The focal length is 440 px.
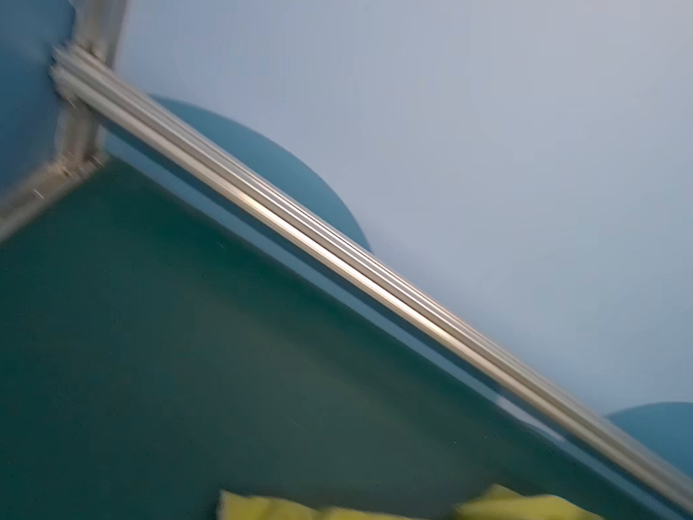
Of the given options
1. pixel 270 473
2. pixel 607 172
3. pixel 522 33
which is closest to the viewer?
pixel 270 473

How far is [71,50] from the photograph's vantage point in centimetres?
42.1

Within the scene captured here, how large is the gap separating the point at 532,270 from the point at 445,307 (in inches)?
4.11

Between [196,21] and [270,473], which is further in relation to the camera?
[196,21]

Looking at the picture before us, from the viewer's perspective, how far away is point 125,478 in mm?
298

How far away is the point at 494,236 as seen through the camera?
0.52m

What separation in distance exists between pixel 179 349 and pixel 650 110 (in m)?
0.47

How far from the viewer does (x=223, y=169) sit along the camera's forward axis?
1.546ft

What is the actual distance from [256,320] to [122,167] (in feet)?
0.73

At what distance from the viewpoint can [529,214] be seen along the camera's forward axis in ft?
1.64

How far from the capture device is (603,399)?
615mm

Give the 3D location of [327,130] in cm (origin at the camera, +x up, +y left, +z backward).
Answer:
(12.1, 2.1, -47.9)

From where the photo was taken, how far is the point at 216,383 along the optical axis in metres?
0.40

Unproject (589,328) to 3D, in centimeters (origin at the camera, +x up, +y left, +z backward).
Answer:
(-8.2, -29.6, -56.2)

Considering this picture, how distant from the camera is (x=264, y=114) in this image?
0.48m

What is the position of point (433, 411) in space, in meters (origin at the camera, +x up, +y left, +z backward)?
(-0.181, -0.108, -0.553)

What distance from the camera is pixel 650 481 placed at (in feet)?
2.02

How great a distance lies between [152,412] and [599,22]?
0.47 m

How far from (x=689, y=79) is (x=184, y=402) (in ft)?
1.65

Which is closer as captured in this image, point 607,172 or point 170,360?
point 170,360

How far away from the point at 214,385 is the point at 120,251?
157 mm

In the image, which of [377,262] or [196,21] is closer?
[196,21]

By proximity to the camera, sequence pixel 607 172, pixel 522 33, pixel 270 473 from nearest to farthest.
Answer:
pixel 270 473 → pixel 522 33 → pixel 607 172
